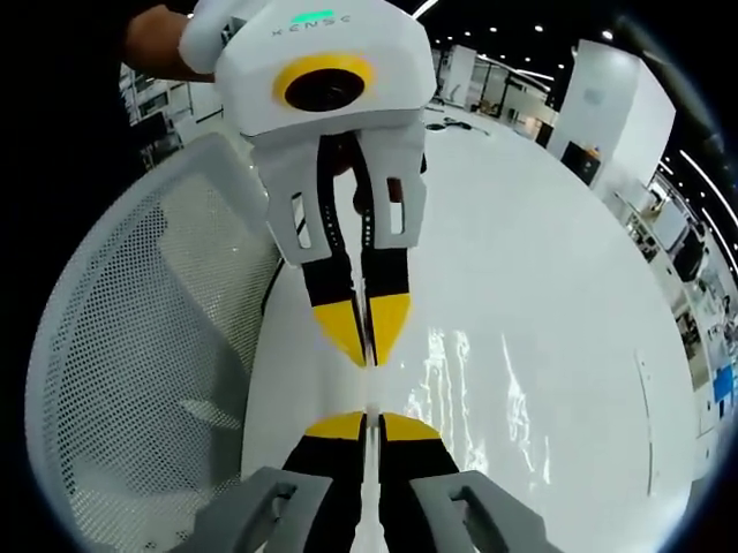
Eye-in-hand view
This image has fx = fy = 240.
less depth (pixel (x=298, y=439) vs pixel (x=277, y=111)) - Pixel (x=277, y=111)
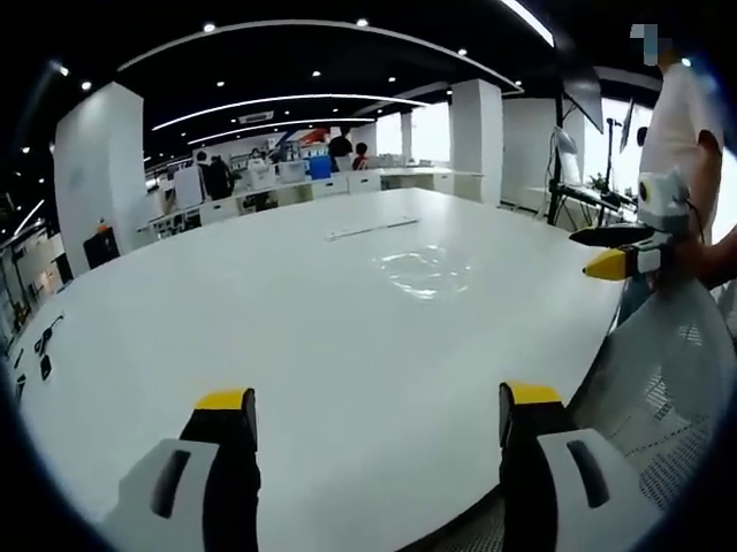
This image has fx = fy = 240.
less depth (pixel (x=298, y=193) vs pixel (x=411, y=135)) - Pixel (x=298, y=193)
